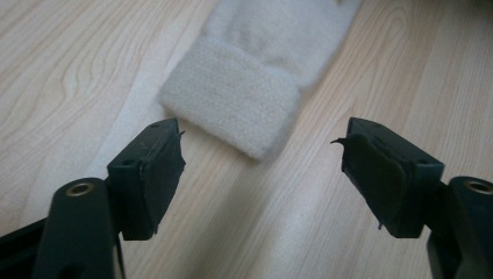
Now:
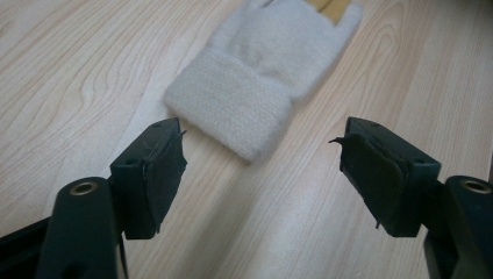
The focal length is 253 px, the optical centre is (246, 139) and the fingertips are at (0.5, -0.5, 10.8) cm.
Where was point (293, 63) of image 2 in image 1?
[298, 48]
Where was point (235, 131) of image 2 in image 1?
[242, 129]
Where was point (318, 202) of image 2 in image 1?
[324, 202]
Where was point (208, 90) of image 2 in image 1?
[208, 85]
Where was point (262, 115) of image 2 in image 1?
[269, 109]
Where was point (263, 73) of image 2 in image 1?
[267, 62]
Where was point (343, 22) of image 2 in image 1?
[347, 0]
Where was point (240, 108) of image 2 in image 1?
[245, 103]
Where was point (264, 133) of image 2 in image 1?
[273, 128]
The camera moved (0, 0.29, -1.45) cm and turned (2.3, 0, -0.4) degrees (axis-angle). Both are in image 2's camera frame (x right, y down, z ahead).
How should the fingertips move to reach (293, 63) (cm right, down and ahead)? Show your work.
Same point in image 1: (298, 48)
Lens distortion: small
Corrected for the turn = (298, 48) rotated by (-2.3, 0, 0.4) degrees = (298, 60)
Disparity in x = 298 - 293 = 5 px, too small to triangulate
Estimated depth ≈ 17.5 cm
Right of the camera = (x - centre x) × depth / focal length = (293 - 246) × 17.5 / 253 = 3.3 cm
Down from the camera = (y - centre y) × depth / focal length = (63 - 139) × 17.5 / 253 = -5.3 cm
From the fingertips = (right, down, depth) - fingertips = (3.3, -5.3, 17.5) - (0.5, -0.5, 10.8) = (2.8, -4.8, 6.7) cm
Between the fingers? no
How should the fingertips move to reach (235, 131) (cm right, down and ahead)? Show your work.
Same point in image 1: (242, 129)
Lens distortion: small
Corrected for the turn = (242, 129) rotated by (-2.3, 0, 0.4) degrees = (242, 139)
Disparity in y = 139 - 131 = 8 px, too small to triangulate
Estimated depth ≈ 15.3 cm
Right of the camera = (x - centre x) × depth / focal length = (235 - 246) × 15.3 / 253 = -0.7 cm
Down from the camera = (y - centre y) × depth / focal length = (131 - 139) × 15.3 / 253 = -0.5 cm
From the fingertips = (right, down, depth) - fingertips = (-0.7, -0.5, 15.3) - (0.5, -0.5, 10.8) = (-1.2, 0.0, 4.5) cm
Between the fingers? no
